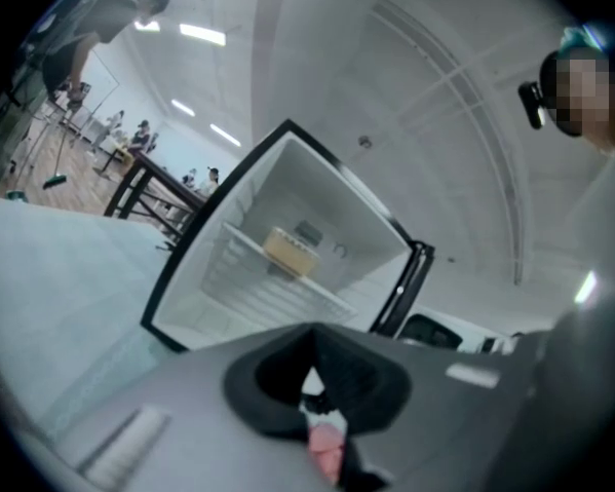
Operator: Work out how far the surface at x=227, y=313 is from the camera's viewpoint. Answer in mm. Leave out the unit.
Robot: 374
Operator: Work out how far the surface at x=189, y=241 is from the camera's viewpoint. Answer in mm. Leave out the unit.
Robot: 200
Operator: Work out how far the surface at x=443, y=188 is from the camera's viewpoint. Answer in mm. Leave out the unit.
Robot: 2114
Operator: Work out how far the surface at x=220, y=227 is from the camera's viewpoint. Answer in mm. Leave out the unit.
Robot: 252
